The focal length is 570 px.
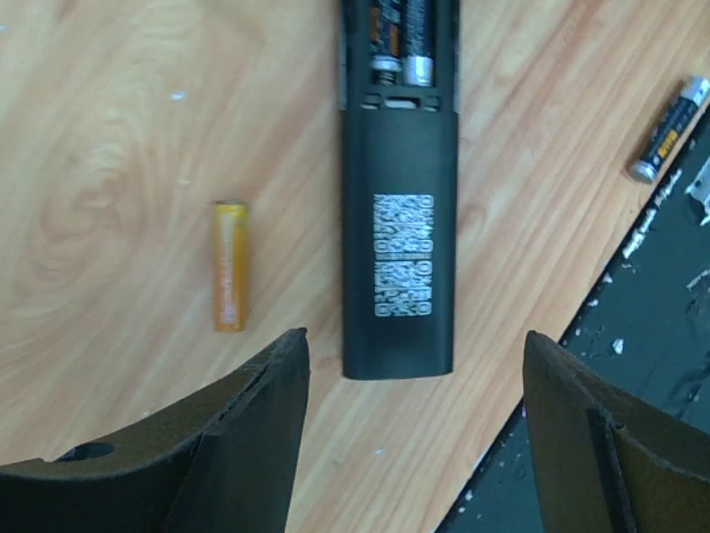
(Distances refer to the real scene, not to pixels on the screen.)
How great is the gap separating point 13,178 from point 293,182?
85 millimetres

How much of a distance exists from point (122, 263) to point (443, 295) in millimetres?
106

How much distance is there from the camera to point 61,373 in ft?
0.66

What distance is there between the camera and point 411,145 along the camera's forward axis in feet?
0.60

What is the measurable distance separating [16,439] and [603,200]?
0.22 m

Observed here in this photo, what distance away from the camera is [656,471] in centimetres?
6.4

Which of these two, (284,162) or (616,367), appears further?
(616,367)

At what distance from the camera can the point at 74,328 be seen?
0.20 m

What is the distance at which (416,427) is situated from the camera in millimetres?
216

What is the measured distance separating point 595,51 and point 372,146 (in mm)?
92

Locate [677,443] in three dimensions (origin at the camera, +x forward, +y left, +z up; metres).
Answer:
(0.075, -0.045, -0.025)

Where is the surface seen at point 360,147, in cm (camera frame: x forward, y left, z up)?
(18.4, -0.2, 3.8)

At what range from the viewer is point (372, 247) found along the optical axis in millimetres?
188

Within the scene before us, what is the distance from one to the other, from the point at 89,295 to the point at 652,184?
20.5cm

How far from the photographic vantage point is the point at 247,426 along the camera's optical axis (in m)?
0.10

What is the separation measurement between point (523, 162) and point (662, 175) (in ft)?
0.19

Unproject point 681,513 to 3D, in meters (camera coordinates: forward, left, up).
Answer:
(0.056, -0.034, -0.026)

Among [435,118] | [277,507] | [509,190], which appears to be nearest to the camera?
[277,507]

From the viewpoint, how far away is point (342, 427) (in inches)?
8.38

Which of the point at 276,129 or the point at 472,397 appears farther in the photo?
the point at 472,397

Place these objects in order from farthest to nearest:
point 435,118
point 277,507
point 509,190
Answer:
1. point 509,190
2. point 435,118
3. point 277,507

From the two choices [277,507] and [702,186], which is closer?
[277,507]

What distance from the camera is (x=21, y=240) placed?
19.2 centimetres
